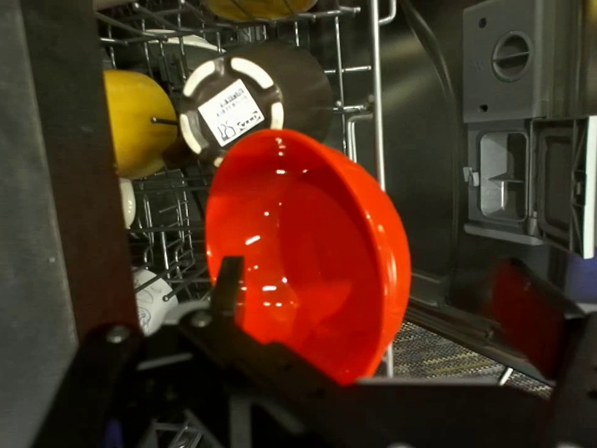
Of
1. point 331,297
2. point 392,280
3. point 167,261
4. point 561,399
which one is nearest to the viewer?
point 561,399

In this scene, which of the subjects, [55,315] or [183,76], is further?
[183,76]

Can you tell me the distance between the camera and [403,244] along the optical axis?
20.4 cm

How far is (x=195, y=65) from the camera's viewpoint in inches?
14.61

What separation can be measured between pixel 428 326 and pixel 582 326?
43.5cm

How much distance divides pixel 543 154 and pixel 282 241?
0.233 metres

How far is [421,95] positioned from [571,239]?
0.241 m

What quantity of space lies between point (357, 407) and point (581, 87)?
350mm

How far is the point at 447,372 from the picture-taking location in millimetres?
1023

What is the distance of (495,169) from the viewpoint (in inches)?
16.47

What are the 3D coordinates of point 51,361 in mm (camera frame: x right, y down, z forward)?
(-78, 43, 142)

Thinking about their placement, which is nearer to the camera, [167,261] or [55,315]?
[55,315]

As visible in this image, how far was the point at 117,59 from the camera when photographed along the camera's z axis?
37.9 cm

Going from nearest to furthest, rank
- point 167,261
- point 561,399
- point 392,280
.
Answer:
point 561,399 → point 392,280 → point 167,261

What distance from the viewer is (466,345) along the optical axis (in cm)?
48.0

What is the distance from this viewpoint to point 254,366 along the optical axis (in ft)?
0.292

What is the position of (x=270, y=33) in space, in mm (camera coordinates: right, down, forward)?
(-23, -151, 363)

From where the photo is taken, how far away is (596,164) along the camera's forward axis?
0.990 feet

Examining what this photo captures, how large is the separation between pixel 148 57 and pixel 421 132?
30.1 centimetres

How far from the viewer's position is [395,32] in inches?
20.53

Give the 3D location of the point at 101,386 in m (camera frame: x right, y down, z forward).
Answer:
(-0.039, 0.032, 0.088)

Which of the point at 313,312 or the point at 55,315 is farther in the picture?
the point at 313,312

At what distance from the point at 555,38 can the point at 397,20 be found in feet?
0.676
